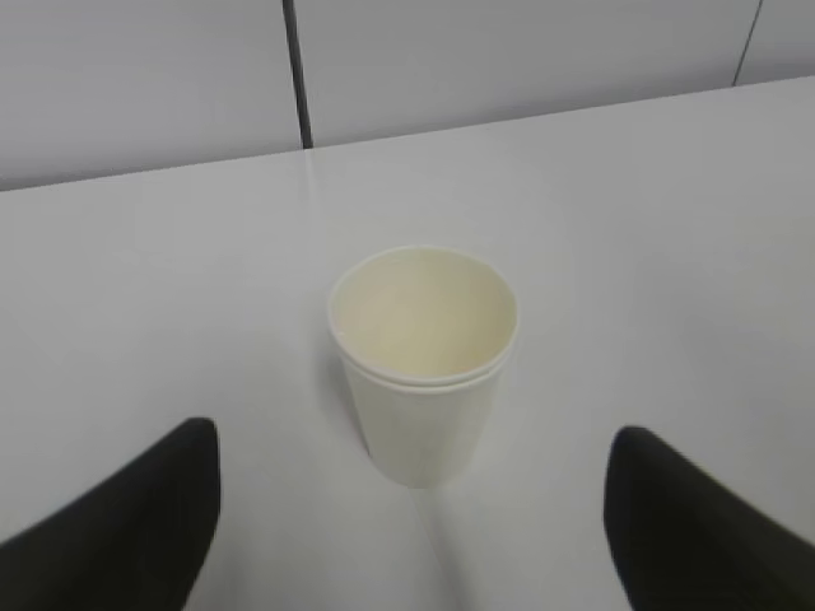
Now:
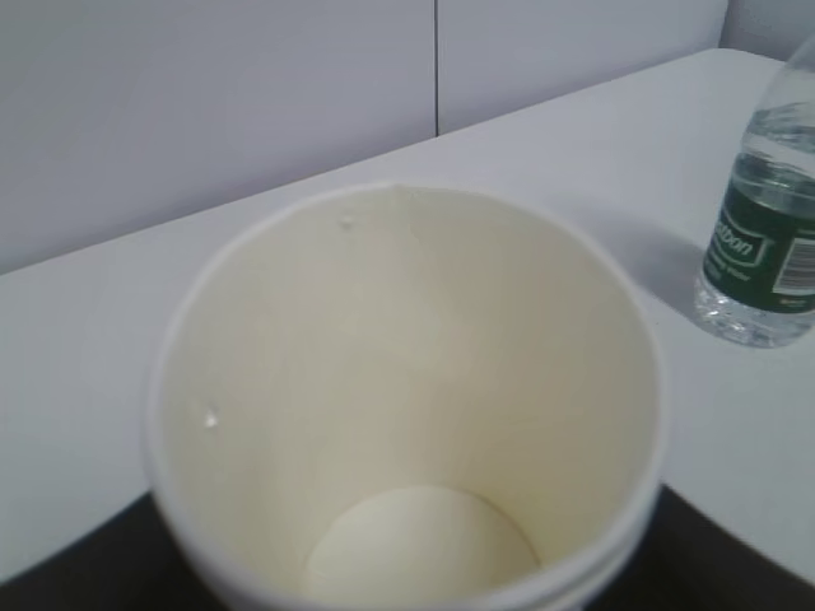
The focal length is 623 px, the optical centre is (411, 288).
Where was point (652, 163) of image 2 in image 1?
out of view
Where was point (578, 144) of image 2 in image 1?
out of view
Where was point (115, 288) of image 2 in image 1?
[501, 204]
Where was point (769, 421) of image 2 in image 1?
out of view
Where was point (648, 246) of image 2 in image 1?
out of view
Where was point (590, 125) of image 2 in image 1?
out of view
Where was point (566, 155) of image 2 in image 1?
out of view
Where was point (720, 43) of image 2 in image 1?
out of view
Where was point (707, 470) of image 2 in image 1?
out of view
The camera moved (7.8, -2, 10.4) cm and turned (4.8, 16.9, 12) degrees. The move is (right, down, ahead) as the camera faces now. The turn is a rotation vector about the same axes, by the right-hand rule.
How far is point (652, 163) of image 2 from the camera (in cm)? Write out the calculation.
Same point in image 1: out of view, so can't triangulate
Estimated depth ≈ 47.3 cm
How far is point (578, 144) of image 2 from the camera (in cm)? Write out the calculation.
Same point in image 1: out of view, so can't triangulate
Estimated depth ≈ 49.5 cm
